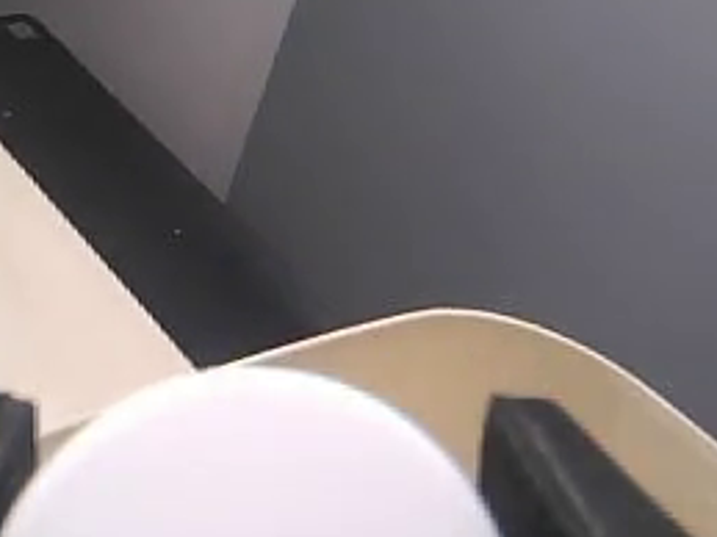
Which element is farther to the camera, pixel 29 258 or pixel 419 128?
pixel 419 128

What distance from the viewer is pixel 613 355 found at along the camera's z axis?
2.661 ft

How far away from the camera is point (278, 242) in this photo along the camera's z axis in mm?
1006

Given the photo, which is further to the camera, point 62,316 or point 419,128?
point 419,128

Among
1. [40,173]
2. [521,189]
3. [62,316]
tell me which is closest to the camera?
[62,316]

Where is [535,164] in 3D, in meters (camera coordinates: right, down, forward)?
(0.106, -0.063, 0.825)

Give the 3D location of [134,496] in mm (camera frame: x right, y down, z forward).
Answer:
(-15, 15, 94)

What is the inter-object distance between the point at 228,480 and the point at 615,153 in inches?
27.86

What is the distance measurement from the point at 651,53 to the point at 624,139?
52 mm

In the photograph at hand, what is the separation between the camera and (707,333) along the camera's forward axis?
0.77 metres

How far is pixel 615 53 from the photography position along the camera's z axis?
770 mm

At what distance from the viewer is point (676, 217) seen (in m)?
0.77

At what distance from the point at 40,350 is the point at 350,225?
1.465ft

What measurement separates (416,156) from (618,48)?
0.561ft

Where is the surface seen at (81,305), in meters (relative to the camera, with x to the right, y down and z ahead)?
(-0.112, 0.015, 0.552)

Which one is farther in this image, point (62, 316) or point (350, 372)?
point (62, 316)

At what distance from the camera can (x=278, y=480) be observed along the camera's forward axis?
9.7cm

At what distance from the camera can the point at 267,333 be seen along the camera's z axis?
0.90m

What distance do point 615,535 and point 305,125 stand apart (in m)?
0.88

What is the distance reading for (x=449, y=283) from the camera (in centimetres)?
89.2

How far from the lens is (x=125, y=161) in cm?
100.5

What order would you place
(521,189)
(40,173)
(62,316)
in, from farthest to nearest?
(40,173), (521,189), (62,316)

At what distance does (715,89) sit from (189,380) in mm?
669
